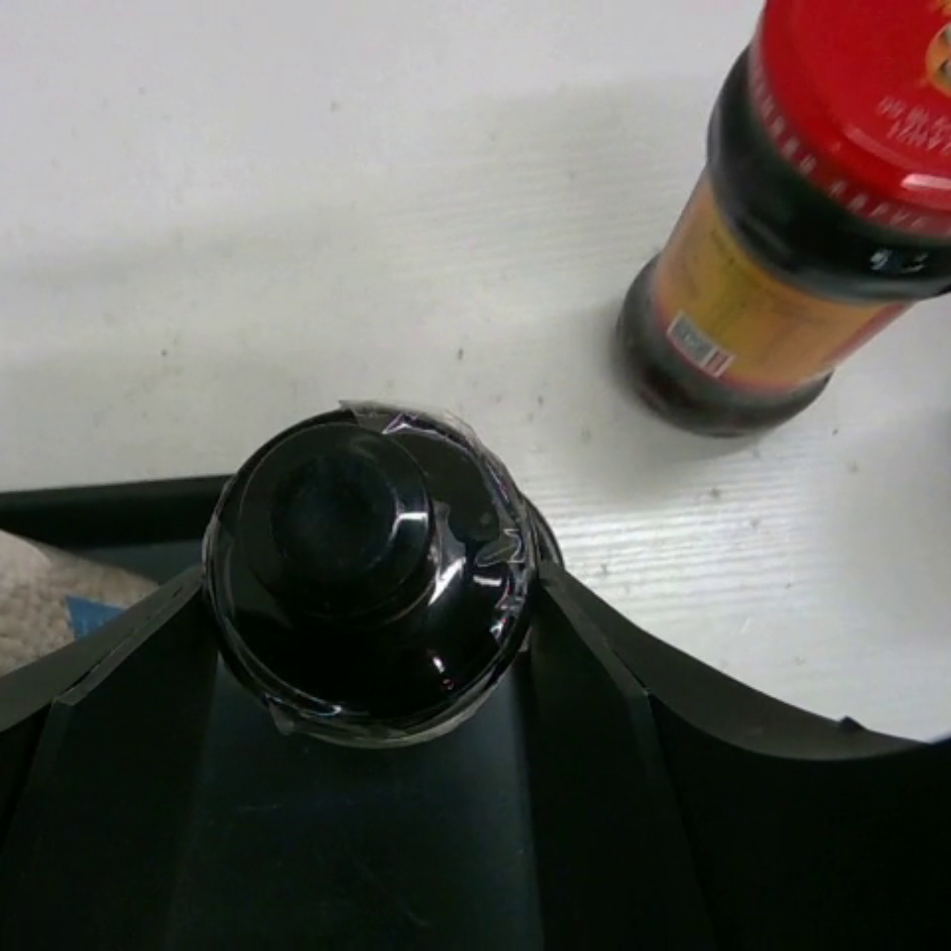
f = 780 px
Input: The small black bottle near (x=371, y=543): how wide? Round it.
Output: Roughly 0.05 m
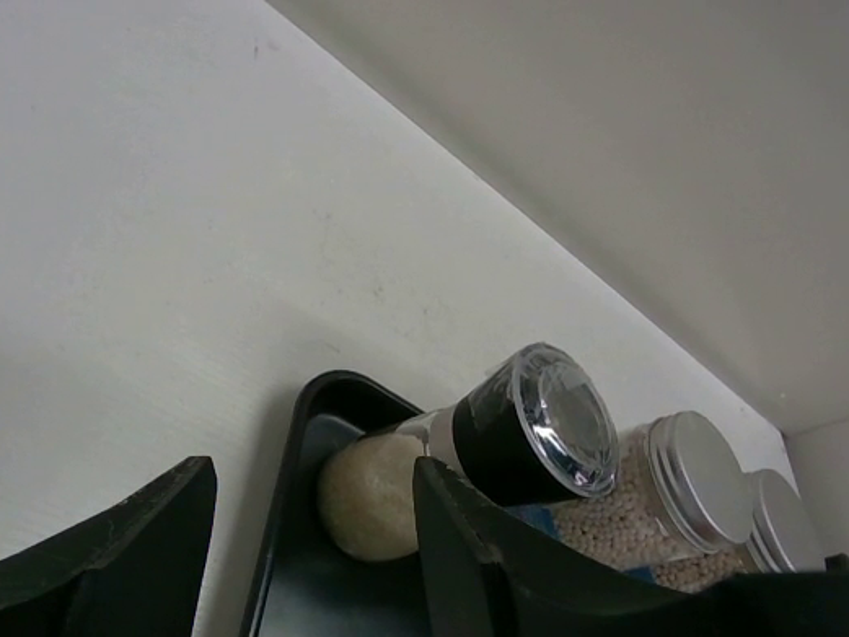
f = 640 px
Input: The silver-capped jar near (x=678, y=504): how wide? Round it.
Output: Roughly 0.05 m
